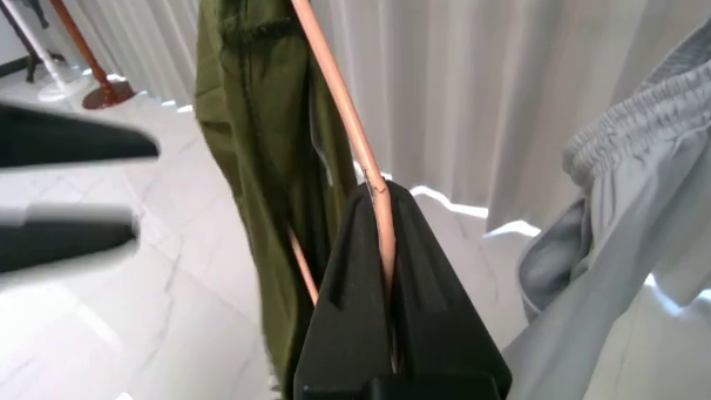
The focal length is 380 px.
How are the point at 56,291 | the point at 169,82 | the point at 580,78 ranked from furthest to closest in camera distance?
the point at 169,82, the point at 56,291, the point at 580,78

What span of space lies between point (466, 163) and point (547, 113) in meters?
0.353

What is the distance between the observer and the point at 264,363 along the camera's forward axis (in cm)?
116.7

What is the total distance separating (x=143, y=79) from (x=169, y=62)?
477mm

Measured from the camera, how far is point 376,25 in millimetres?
1244

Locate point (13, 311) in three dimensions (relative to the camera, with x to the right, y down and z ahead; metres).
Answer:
(-1.294, 0.423, 1.380)

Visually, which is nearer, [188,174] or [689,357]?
[689,357]

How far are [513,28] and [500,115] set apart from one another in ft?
0.888

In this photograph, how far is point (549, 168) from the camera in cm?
120.7

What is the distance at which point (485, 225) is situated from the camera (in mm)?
1467

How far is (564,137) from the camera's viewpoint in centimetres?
111.0

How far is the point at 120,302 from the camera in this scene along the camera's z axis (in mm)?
1381

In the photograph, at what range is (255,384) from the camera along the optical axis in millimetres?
1120

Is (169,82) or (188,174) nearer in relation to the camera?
(188,174)

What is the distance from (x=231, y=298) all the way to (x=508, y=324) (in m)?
0.939

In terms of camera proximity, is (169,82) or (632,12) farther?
(169,82)

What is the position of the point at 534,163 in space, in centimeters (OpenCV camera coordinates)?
(57.5, -11.8, 122.9)

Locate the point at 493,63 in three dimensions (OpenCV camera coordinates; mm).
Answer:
(402, -398, 1111)

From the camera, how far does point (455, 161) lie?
141.8cm

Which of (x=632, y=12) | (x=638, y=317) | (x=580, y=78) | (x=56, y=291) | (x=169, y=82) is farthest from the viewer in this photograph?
(x=169, y=82)

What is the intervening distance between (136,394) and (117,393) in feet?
0.201

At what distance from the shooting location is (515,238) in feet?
4.644

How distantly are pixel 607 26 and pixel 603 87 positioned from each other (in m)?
0.152
